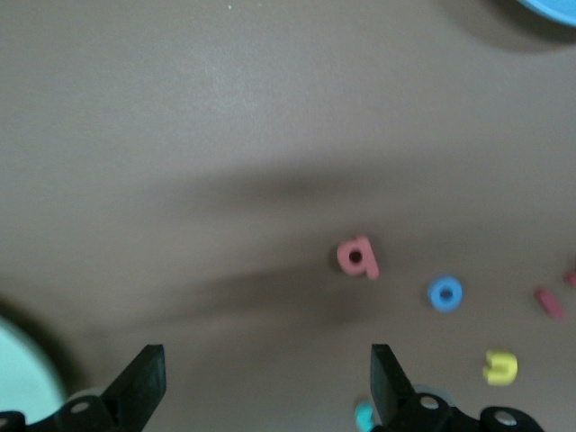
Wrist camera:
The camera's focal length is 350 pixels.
**Given the spot at 545,304 and the spot at 85,23, return the one closer to the camera.**
I'd say the spot at 85,23.

**checking depth order, the spot at 376,345 or the spot at 116,328 nearer the camera?**
It looks like the spot at 376,345 is nearer.

**the camera and the spot at 446,387 less than 10 cm apart?**
No

**What's the depth of the spot at 144,307 in this frame?**
Roughly 25.4 cm from the viewpoint.

**Camera distance of the spot at 494,18?**
The spot at 494,18 sits about 22.7 cm away.

**Straight-line distance, the spot at 376,345 to the spot at 85,23?**
Estimated: 24.5 cm.

